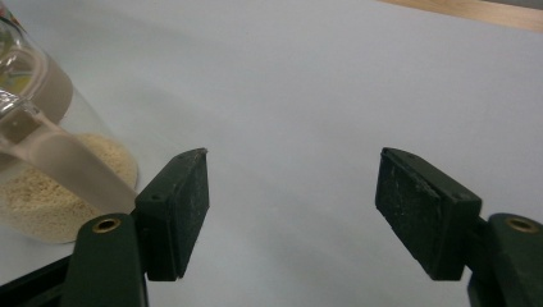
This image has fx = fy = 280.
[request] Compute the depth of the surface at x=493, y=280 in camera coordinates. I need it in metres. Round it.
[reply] The z-distance from the camera to the surface at x=493, y=280 is 0.06 m.
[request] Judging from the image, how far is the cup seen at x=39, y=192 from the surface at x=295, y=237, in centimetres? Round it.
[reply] Between the cup seen at x=39, y=192 and the surface at x=295, y=237, the distance is 14 cm.
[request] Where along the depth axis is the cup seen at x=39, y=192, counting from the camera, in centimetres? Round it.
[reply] From the lens, the cup seen at x=39, y=192 is about 14 cm away.
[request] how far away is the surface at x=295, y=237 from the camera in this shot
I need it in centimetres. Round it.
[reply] The surface at x=295, y=237 appears at a camera distance of 16 cm.
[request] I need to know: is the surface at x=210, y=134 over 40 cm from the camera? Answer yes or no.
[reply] no
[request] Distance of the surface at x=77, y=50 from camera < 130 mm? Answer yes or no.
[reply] no
